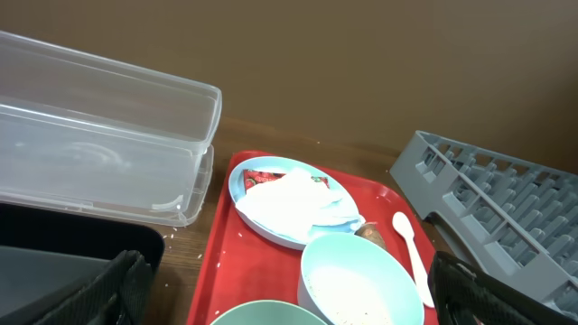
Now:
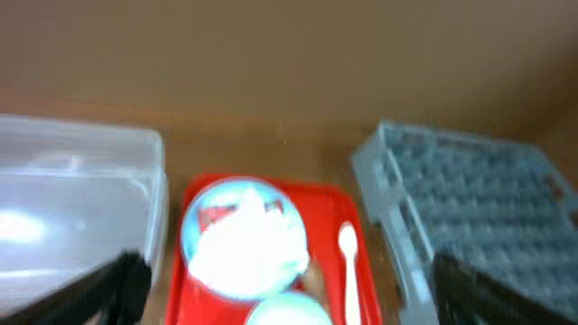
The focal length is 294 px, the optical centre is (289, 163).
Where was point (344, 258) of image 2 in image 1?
[402, 239]
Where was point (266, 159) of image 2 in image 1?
[308, 157]
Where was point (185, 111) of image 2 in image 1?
[233, 112]
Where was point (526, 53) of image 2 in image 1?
[544, 79]
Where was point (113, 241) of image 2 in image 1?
[158, 178]
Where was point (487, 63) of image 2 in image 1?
[509, 86]
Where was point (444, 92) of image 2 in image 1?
[473, 115]
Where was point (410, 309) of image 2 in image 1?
hidden
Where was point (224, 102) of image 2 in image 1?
[270, 105]
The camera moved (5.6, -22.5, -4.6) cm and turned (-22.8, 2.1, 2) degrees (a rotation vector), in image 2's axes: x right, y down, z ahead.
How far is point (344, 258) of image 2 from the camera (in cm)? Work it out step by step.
Match in image 1: (402, 239)
Lens distortion: small
Without the rotation = (402, 239) rotated by (22.8, -2.1, -2) degrees = (388, 116)
Disparity in y = 116 - 258 = -142 px
Pixels from centre = 116 - 163 = -47 px
Depth = (focal length * move down - pixels from centre * move ahead) / disparity = (294 * (-22.5) - (-47) * (-4.6)) / (-142) = (-6615 - 216.2) / (-142) = -6831.2 / (-142) = 48.1 cm
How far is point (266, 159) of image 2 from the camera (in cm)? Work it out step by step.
Match in image 1: (308, 157)
Lens distortion: small
Without the rotation = (308, 157) rotated by (22.8, -2.1, -2) degrees = (296, 32)
Disparity in y = 32 - 159 = -127 px
Pixels from centre = 32 - 163 = -131 px
Depth = (focal length * move down - pixels from centre * move ahead) / disparity = (294 * (-22.5) - (-131) * (-4.6)) / (-127) = (-6615 - 602.6) / (-127) = -7217.6 / (-127) = 56.8 cm
